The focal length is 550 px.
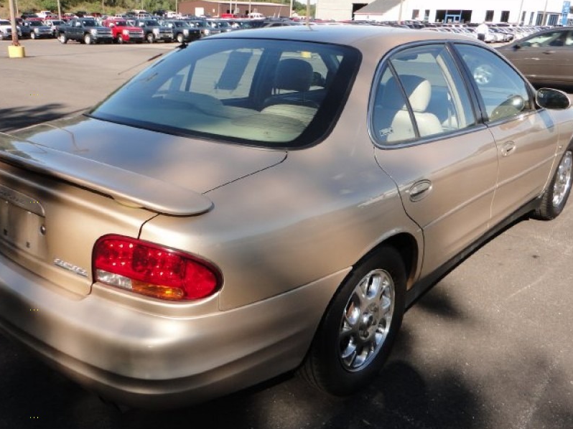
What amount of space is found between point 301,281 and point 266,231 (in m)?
0.28

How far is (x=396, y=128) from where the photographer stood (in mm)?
2773

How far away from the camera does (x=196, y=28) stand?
4091cm

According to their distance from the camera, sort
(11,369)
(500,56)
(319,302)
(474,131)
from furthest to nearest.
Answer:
(500,56)
(474,131)
(11,369)
(319,302)

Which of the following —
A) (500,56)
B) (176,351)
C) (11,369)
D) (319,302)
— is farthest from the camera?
(500,56)

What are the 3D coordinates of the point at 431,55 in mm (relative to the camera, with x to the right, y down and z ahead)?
(826, -911, 3238)

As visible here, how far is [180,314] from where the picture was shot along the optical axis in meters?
1.80

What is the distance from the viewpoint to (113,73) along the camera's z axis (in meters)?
16.7

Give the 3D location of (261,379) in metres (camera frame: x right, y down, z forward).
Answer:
(-0.10, 0.64, 2.10)

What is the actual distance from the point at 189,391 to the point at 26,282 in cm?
81

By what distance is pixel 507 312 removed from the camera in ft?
11.6

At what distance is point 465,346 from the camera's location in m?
3.14

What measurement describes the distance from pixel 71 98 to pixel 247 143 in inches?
405

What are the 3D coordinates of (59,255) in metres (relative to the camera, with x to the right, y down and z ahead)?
(-0.85, 0.15, 2.00)

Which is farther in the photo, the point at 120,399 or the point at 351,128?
the point at 351,128

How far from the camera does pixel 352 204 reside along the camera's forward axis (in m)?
2.28

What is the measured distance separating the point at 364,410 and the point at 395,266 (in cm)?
69

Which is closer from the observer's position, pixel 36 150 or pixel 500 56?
pixel 36 150

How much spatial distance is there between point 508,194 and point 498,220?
19cm

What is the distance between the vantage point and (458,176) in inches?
121

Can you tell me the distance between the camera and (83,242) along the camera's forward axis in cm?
191

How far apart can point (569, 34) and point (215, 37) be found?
13204 millimetres

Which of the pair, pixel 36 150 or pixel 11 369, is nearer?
pixel 36 150
